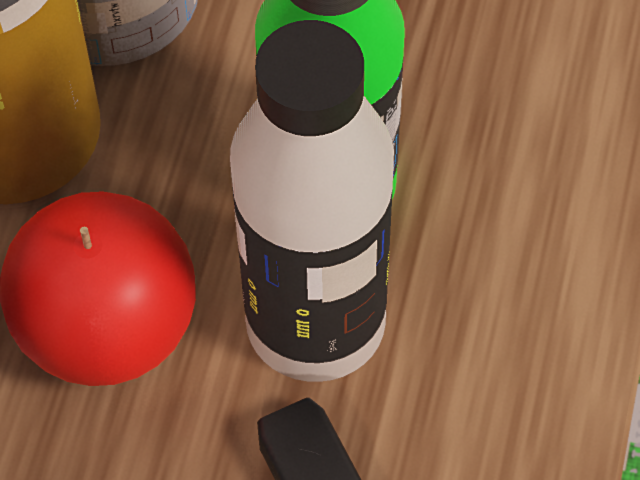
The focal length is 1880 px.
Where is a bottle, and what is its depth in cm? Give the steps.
Position in the image: (313, 205)
Endpoints: (234, 201), (391, 201)
Size in the image = 391 − 234 = 157 px
Real size ≈ 4.7 cm
Distance = focal length × real size / size in the image = 1880 × 4.7 / 157 = 56.3 cm
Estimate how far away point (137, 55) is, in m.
0.693
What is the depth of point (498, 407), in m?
0.633
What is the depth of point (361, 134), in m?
0.531
